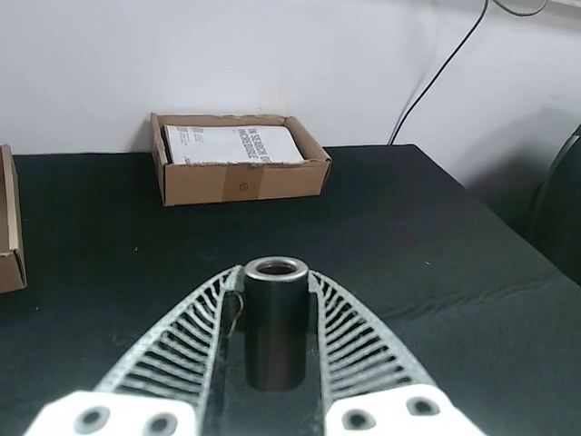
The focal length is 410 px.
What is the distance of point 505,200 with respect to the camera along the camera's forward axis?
786mm

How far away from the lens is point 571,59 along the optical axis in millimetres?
622

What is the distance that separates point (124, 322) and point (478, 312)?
12.61 inches

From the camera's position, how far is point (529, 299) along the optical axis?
42.8cm

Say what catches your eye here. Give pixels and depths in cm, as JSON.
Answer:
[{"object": "sleeve", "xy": [274, 318], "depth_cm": 12.2}]

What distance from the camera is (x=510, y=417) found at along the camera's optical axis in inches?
12.42

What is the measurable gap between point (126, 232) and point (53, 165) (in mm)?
139

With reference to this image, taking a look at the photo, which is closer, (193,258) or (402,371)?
(402,371)

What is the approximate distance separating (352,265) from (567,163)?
0.39 metres

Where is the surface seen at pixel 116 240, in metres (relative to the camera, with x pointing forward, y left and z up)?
(0.391, 0.160, -0.026)

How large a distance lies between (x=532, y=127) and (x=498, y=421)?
21.20 inches

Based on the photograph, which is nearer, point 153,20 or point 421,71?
point 153,20

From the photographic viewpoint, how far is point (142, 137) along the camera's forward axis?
1.637ft

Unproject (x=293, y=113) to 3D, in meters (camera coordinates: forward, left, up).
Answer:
(0.531, -0.009, 0.128)

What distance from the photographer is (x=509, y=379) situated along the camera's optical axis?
343 millimetres

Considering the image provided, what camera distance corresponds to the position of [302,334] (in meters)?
0.13

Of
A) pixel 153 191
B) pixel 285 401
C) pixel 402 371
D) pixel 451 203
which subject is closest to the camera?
pixel 402 371

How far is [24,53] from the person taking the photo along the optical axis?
0.40 meters
